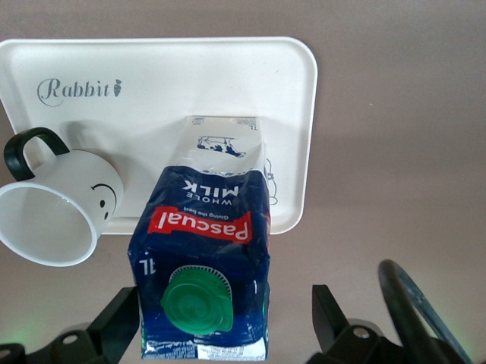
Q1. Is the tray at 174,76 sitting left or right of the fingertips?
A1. It's left for the tray at 174,76.

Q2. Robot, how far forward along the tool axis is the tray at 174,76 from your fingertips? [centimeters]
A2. 13.6 cm in the pointing direction.

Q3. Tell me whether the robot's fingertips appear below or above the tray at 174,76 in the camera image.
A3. In the camera image, the robot's fingertips are below the tray at 174,76.

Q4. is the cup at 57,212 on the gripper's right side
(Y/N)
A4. N

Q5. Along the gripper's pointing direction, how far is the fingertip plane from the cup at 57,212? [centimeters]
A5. Close to 15.6 cm.

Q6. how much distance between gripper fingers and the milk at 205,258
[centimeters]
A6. The fingertips are 3.7 cm from the milk at 205,258.

